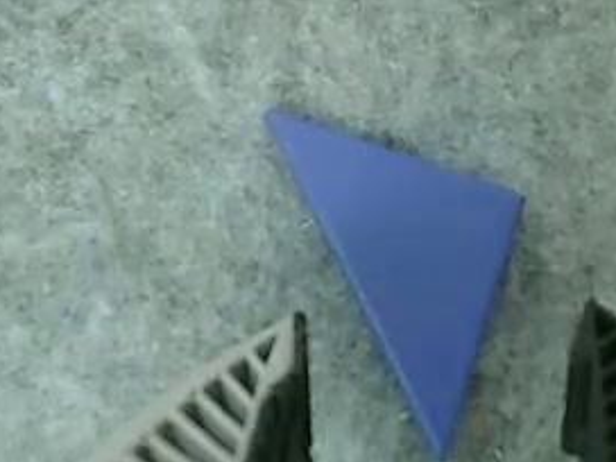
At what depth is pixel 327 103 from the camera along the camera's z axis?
0.623ft

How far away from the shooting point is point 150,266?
0.182m

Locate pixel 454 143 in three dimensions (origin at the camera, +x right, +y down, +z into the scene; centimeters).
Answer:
(2.7, -1.6, 18.9)

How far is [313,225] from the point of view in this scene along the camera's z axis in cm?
18.4

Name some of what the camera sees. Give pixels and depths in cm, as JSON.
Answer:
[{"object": "blue triangle", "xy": [401, 261], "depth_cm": 17.4}]

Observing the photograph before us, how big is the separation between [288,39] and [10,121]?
0.051m

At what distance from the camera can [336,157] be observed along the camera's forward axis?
0.582 feet

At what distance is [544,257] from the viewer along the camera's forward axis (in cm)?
18.5

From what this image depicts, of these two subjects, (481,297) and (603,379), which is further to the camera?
(481,297)

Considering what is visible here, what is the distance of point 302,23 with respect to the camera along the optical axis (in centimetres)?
19.3

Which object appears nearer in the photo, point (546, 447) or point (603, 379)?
point (603, 379)

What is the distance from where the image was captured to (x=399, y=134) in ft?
0.620

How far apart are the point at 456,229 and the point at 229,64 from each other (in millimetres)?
53

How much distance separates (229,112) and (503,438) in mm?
76

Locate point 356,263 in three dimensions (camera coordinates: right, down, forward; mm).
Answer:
(8, 6, 174)

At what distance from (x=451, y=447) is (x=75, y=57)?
0.097 metres

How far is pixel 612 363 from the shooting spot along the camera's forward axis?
114 millimetres

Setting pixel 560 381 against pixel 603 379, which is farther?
pixel 560 381
